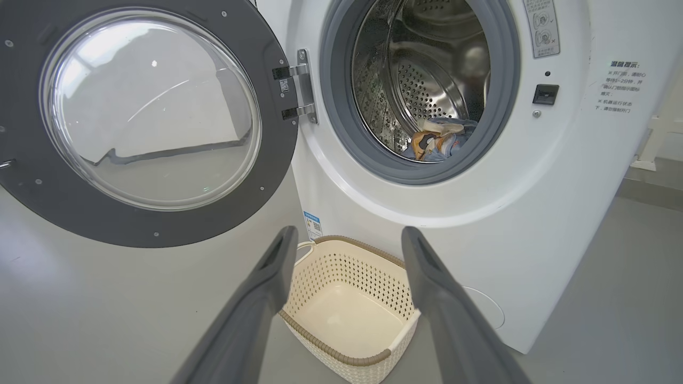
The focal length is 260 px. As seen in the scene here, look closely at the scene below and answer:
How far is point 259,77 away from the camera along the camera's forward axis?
1.451 feet

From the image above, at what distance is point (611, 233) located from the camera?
0.683 metres

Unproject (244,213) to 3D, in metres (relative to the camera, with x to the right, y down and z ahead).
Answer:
(-0.191, 0.047, 0.519)

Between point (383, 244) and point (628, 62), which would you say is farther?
point (383, 244)

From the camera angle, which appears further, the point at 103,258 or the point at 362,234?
the point at 103,258

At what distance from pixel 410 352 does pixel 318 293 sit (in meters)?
0.236

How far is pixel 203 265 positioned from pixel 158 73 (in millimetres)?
590

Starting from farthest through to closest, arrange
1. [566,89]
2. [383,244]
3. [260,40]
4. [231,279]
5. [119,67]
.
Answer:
1. [231,279]
2. [383,244]
3. [260,40]
4. [119,67]
5. [566,89]

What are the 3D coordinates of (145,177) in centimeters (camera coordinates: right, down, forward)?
(-30.0, -2.0, 39.4)

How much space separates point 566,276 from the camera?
334 millimetres

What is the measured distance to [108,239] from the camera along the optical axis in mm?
395

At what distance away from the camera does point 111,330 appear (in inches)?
23.78

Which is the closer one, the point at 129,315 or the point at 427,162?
the point at 427,162

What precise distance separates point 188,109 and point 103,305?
66.1 centimetres

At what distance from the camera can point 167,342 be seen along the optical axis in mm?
566

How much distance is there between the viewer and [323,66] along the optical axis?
18.41 inches

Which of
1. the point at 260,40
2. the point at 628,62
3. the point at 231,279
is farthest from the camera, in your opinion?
the point at 231,279

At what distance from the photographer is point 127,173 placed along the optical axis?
0.379m

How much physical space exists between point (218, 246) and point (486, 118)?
0.819m

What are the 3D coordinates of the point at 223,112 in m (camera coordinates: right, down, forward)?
(-0.192, -0.127, 0.424)

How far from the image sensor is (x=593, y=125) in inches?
9.93

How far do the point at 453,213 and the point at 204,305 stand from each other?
62.6cm

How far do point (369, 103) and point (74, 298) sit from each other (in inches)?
38.20
